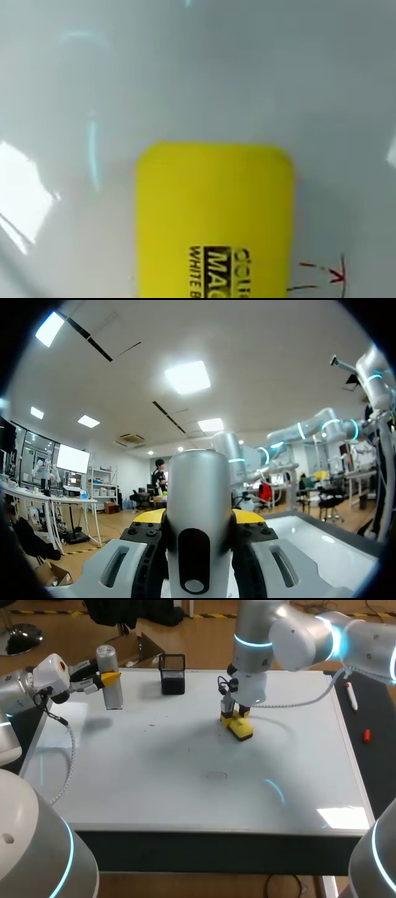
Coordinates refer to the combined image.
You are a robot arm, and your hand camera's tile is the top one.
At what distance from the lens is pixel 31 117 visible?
12.4cm

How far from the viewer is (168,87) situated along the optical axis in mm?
131

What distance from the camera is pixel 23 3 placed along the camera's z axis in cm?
13.2

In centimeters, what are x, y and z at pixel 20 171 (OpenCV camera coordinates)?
(-7.5, 0.9, 12.0)

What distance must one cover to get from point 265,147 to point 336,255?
2.79 inches

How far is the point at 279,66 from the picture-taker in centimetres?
13.6

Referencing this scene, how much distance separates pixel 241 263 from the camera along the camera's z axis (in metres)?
0.086

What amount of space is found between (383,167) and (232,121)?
2.97 inches

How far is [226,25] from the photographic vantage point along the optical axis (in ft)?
0.451

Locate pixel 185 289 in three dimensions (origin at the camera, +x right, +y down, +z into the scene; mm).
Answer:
(-4, 40, 85)

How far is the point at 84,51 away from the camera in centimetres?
13.0

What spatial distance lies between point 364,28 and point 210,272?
0.142 m

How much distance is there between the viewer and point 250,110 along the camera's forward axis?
132 millimetres

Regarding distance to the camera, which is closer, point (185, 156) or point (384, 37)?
point (185, 156)

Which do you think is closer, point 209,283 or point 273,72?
point 209,283

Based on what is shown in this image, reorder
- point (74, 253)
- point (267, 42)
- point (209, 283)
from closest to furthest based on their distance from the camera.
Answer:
point (209, 283) < point (74, 253) < point (267, 42)
